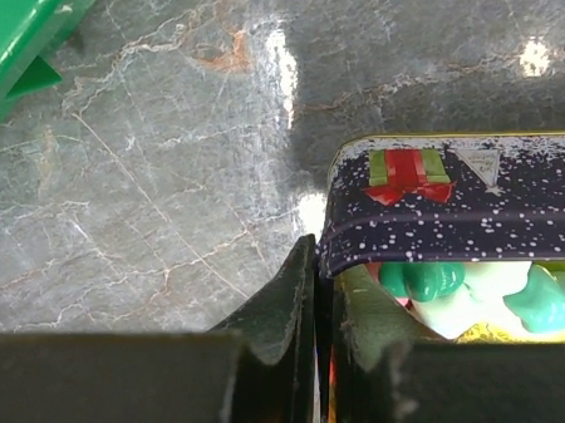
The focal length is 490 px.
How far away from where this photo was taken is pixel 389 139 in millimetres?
145

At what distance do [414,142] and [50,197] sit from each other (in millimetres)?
132

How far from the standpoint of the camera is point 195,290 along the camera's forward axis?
0.649ft

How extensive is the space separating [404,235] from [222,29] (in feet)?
0.29

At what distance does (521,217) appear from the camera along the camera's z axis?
0.10m

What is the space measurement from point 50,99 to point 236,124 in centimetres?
6.3

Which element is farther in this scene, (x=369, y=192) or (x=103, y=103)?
(x=103, y=103)

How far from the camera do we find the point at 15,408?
0.109 ft

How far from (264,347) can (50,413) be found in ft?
0.13

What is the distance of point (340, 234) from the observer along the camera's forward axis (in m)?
0.11

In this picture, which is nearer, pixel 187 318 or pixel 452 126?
pixel 452 126

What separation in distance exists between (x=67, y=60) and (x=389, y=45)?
0.10 m

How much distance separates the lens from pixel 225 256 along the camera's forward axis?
188 millimetres

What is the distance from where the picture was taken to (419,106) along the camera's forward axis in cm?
15.2

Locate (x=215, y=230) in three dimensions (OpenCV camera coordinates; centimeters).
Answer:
(-2.4, 0.7, 18.4)

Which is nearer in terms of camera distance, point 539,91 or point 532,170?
point 532,170

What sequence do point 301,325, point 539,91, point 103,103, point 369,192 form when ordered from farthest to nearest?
1. point 103,103
2. point 539,91
3. point 369,192
4. point 301,325

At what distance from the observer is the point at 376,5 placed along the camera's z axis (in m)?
0.14

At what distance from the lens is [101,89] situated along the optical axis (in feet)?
0.54

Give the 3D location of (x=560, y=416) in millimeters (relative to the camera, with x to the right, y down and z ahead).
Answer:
(17, 13, 30)

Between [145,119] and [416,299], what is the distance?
107 mm

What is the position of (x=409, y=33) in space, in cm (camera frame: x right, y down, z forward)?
(3.8, -5.4, 14.2)

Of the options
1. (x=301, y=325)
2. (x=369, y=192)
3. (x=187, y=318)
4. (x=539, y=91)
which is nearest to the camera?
(x=301, y=325)
